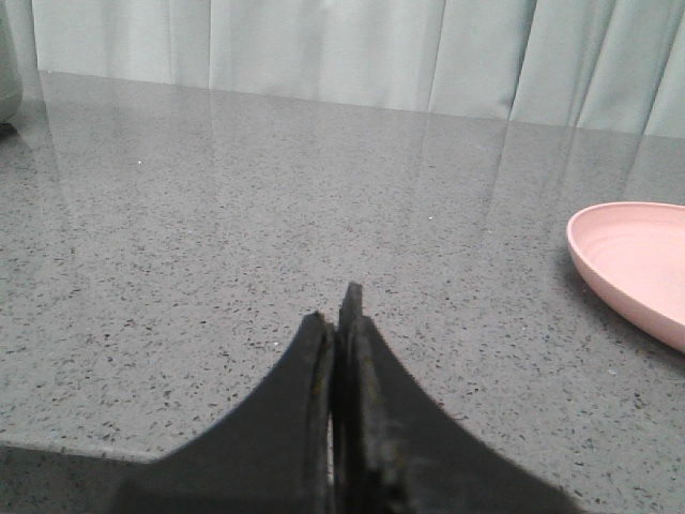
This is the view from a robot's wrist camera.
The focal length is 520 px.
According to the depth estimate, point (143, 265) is 299 mm from the camera.
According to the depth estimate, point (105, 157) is 456 mm from the camera.
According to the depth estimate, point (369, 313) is 276 mm from the camera.
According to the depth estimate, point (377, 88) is 748 mm from the camera.
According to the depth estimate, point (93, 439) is 188 mm from the camera.
